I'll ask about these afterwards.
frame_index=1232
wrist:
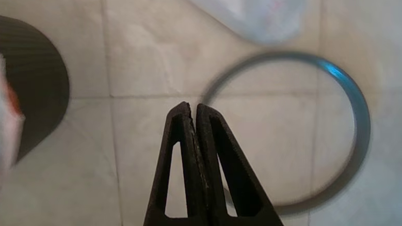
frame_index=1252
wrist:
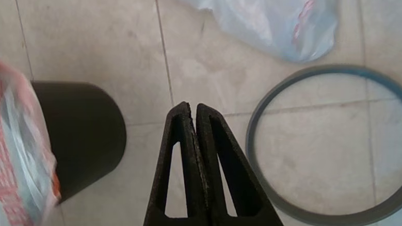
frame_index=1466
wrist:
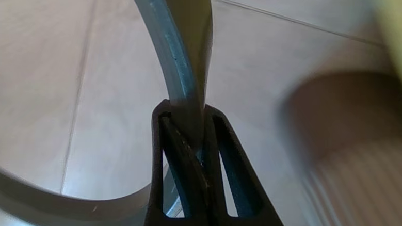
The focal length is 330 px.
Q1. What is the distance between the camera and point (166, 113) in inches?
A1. 4.5 in

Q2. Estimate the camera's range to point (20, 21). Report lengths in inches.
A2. 9.8 in

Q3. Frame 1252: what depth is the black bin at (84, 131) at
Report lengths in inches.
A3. 19.3 in

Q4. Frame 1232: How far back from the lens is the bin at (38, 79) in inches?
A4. 15.1 in

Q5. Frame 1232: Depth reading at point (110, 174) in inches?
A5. 20.4 in

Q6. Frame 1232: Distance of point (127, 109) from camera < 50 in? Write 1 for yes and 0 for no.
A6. 1

